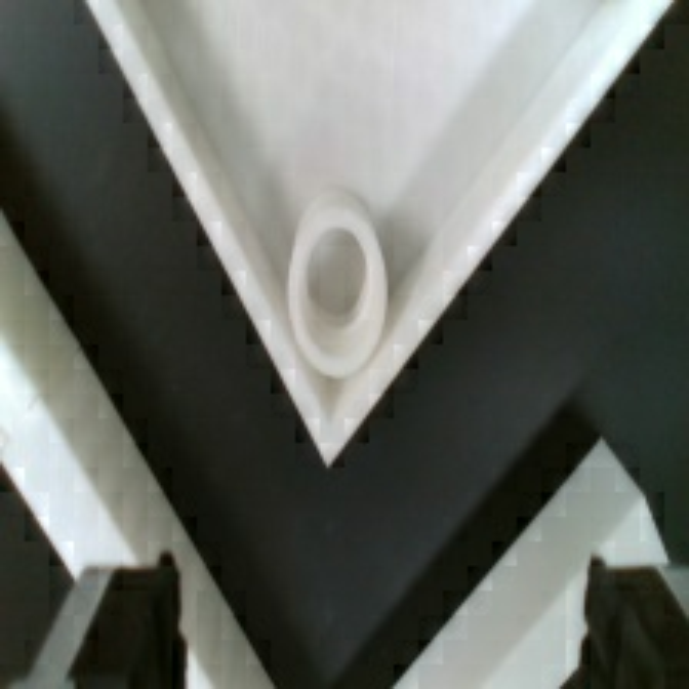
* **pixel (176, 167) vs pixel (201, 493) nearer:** pixel (176, 167)
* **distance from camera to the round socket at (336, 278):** 19 centimetres
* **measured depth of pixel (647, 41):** 18 centimetres
